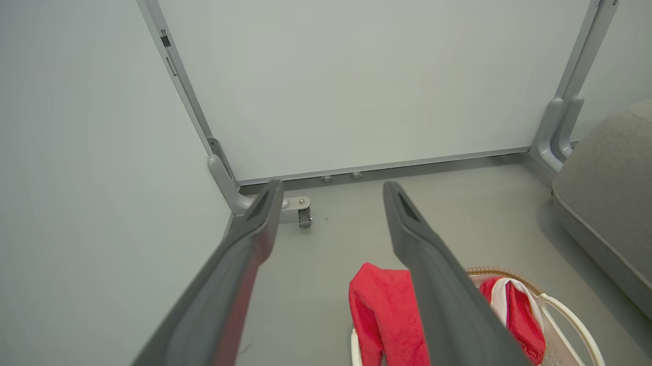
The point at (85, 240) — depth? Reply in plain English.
Around 10.3 inches.
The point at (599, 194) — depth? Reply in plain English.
Around 17.5 inches.
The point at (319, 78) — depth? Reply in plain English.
Around 23.3 inches.
